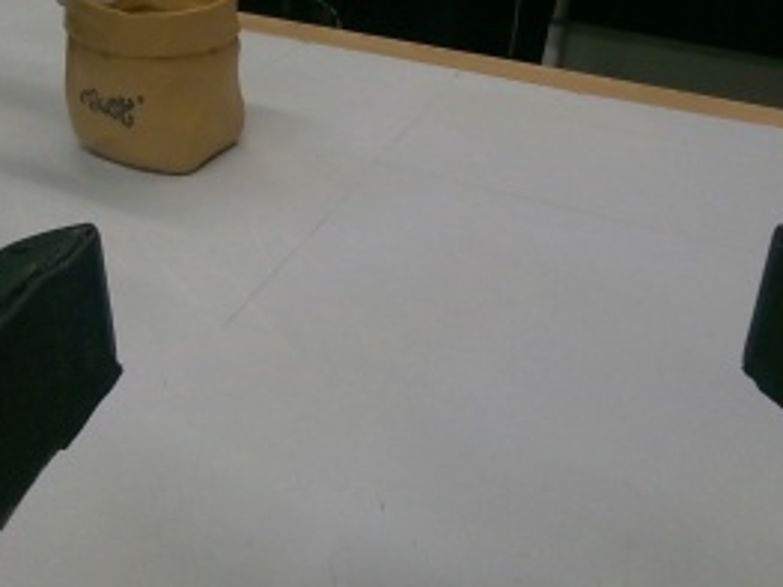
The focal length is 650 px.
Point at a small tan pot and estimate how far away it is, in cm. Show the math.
Position in the image: (153, 93)
Edges: (66, 73), (236, 73)
Size in pixels = 236 − 66 = 170 px
Physical size ≈ 7.7 cm
Distance = focal length × physical size / size in pixels = 650 × 7.7 / 170 = 29.4 cm
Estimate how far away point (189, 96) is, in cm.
29.0
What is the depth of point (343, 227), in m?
0.278
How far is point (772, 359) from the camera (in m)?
0.086
